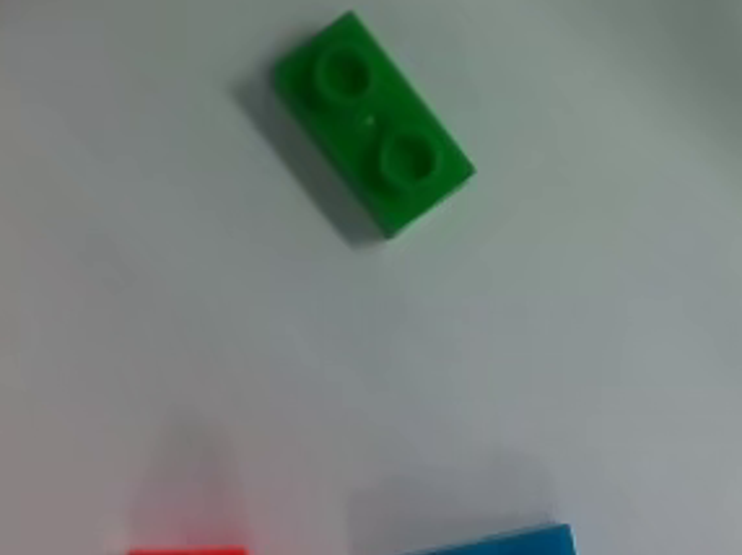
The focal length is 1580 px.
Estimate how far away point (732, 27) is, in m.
0.255
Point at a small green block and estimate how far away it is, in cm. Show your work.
Location: (341, 86)
Edges: (307, 43), (434, 207)
Apparent span = sqrt((434 - 307)^2 + (207 - 43)^2) = 207 px
Physical span: about 3.1 cm
Distance from the camera = focal length * physical span / apparent span = 1580 * 3.1 / 207 = 23.7 cm
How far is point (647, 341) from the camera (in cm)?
24.2
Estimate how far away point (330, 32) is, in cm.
23.5
